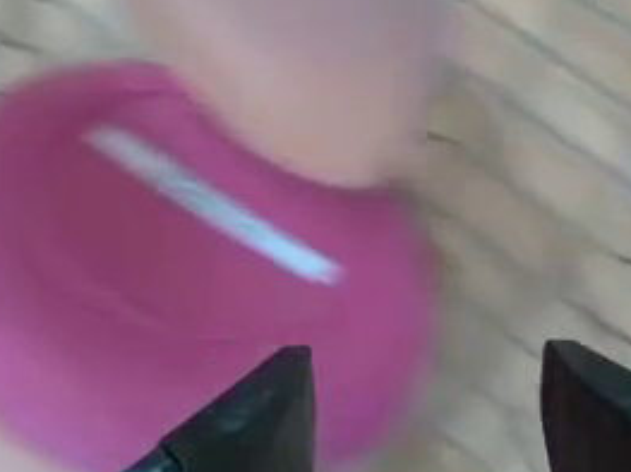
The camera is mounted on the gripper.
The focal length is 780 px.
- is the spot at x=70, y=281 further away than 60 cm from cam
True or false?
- False.
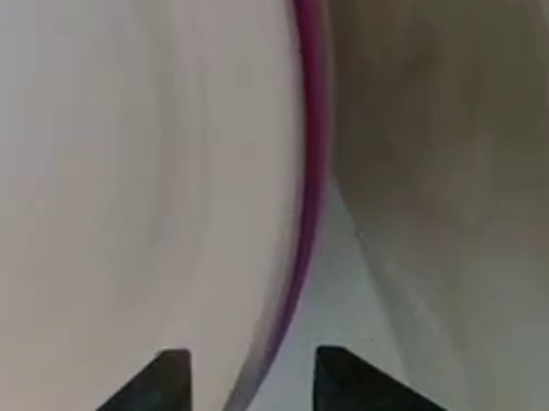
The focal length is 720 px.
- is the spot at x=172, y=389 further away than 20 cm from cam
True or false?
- False.
